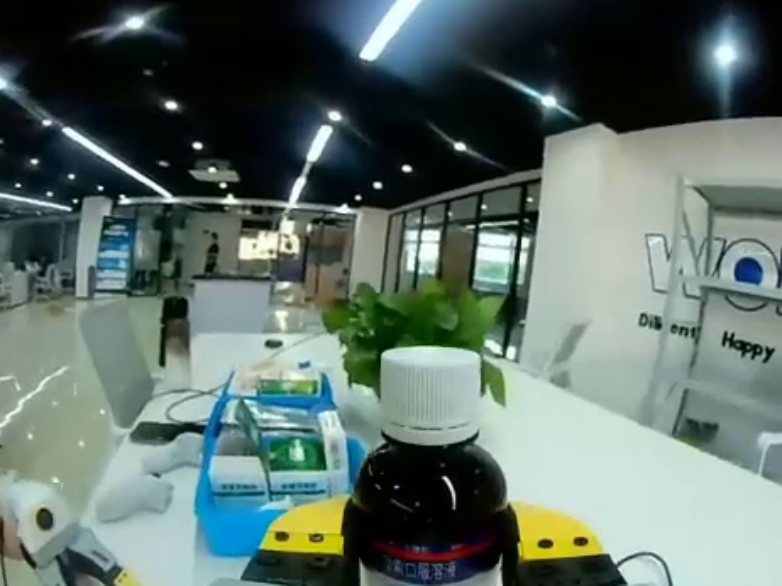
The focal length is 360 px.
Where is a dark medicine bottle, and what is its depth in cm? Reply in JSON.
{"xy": [430, 497], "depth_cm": 8.7}
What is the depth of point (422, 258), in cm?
618.7
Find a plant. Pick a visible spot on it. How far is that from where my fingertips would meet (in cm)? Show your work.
Where the fingertips would meet: pixel (473, 478), depth ~ 12.8 cm
Plant: pixel (373, 320), depth ~ 63.3 cm
Ahead = object depth - fingertip depth = 63.3 - 12.8 = 50.5 cm
Right of the fingertips ~ -13.7 cm
Down from the fingertips ~ -7.5 cm
Total distance = sqrt(ahead**2 + right**2 + down**2) = sqrt(50.5**2 + (-13.7)**2 + (-7.5)**2) = 52.9 cm
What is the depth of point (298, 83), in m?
2.69
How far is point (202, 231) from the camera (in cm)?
532.7
